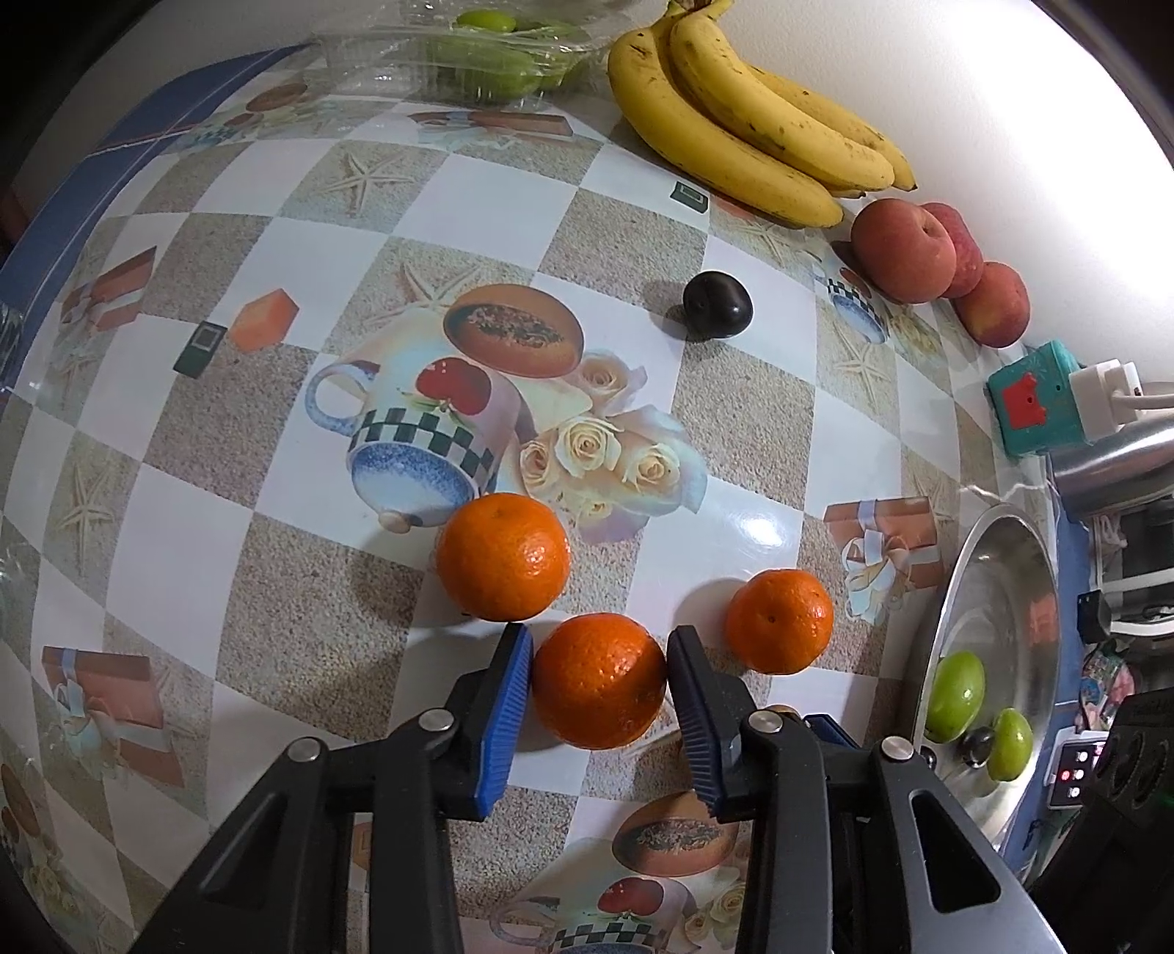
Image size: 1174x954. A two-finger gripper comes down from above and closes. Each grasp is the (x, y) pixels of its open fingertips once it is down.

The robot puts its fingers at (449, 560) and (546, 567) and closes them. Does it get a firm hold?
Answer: No

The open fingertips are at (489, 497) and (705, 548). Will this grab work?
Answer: No

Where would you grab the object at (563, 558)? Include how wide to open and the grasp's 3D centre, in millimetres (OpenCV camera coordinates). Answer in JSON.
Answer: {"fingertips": [[419, 508], [581, 613]], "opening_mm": 59, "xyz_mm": [-29, 14, 134]}

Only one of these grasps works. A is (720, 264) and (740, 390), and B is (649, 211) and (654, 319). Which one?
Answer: A

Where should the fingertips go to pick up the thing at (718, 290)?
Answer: [[663, 316], [756, 327]]

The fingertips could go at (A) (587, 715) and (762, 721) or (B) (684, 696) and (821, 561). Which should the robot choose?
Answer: B

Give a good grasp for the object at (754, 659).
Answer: [[752, 698], [767, 544]]

